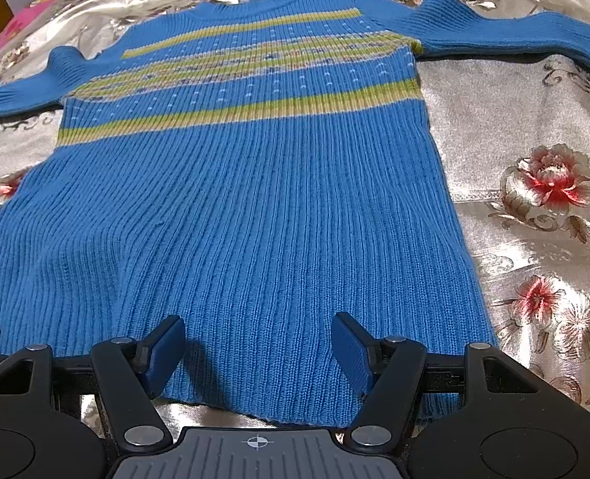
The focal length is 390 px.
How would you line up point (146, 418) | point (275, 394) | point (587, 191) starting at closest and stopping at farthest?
point (146, 418)
point (275, 394)
point (587, 191)

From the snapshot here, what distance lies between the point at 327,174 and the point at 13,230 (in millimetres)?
217

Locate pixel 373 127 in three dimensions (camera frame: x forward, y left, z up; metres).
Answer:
(0.222, -0.047, 0.066)

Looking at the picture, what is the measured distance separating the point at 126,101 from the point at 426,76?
24.4 cm

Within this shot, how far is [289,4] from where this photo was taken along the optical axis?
364mm

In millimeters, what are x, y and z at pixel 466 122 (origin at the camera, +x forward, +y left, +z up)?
(222, -110, 73)

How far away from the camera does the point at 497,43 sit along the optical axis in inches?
9.55

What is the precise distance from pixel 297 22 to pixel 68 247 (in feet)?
0.939

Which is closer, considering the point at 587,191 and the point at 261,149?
the point at 587,191

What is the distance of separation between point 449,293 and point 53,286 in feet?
0.652

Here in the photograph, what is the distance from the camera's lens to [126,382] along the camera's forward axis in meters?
0.071

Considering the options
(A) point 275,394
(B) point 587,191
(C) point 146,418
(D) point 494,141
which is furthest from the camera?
(D) point 494,141

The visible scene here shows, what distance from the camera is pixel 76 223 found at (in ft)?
0.699

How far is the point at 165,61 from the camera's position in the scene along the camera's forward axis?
33.1cm

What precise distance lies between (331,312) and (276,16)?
323mm

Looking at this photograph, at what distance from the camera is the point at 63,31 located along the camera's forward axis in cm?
51.7

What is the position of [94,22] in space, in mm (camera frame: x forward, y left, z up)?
(499, 321, 357)

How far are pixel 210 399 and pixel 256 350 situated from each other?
28 millimetres

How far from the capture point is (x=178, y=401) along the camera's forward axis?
147 millimetres

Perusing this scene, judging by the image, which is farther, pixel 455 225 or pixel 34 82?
pixel 34 82

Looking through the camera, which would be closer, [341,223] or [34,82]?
[341,223]

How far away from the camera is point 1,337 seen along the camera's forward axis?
176 mm

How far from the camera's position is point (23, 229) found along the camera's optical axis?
21.9cm
